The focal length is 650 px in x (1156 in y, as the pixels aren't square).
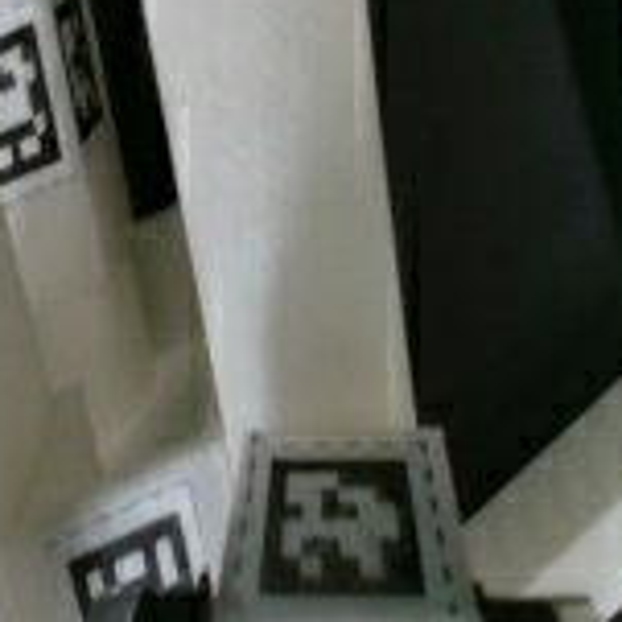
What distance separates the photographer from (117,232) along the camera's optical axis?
0.179 m

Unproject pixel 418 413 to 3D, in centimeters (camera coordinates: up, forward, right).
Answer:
(-1.9, 21.5, 3.5)

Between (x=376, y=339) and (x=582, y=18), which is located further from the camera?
(x=582, y=18)

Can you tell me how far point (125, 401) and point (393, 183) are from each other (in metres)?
0.087

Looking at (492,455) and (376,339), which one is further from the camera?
(492,455)

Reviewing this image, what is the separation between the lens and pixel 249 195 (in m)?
0.094

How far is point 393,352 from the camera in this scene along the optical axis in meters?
0.099

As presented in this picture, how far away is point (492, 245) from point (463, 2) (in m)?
0.044

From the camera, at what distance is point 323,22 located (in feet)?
0.292

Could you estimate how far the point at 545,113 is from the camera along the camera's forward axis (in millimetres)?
197

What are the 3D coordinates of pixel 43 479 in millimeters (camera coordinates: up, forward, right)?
(-17, 113, -47)

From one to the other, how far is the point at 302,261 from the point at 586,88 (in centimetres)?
13.4

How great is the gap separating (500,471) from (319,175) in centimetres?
14.8

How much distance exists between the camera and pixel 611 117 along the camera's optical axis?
0.198 m

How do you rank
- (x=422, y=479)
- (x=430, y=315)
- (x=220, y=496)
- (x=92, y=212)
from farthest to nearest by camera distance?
(x=430, y=315) > (x=92, y=212) > (x=220, y=496) > (x=422, y=479)

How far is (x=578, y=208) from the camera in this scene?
0.203 metres

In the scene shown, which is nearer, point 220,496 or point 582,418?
point 220,496

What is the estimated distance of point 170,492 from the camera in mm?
105

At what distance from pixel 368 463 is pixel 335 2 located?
0.035 m

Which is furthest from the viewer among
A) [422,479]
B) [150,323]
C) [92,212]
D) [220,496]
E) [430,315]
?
[430,315]

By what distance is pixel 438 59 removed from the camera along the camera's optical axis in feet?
0.630

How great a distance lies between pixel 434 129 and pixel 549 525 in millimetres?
77

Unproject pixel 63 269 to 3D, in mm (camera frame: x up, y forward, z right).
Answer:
(6, 167, -64)
